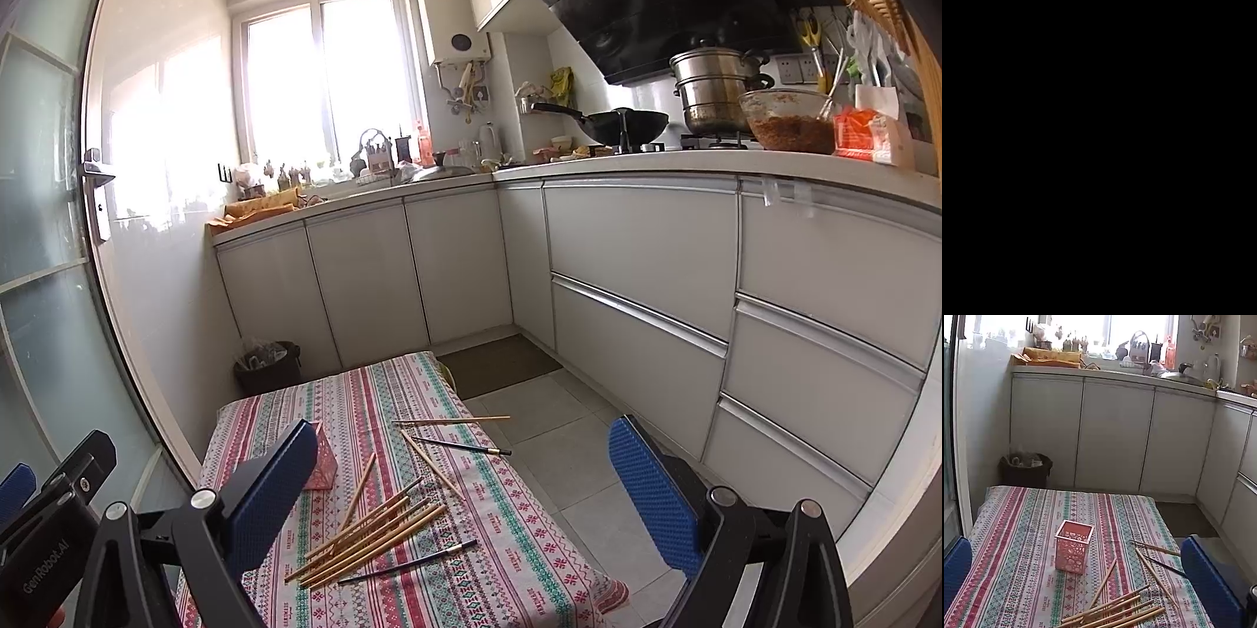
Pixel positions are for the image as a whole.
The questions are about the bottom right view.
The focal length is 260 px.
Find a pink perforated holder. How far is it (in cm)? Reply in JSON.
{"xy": [1073, 545], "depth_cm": 55.1}
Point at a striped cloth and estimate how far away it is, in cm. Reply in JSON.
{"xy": [1002, 617], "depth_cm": 42.9}
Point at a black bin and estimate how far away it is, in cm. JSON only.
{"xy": [1026, 469], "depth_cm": 125.2}
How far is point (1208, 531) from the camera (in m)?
1.340
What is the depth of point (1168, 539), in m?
0.739
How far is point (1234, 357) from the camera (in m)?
1.523
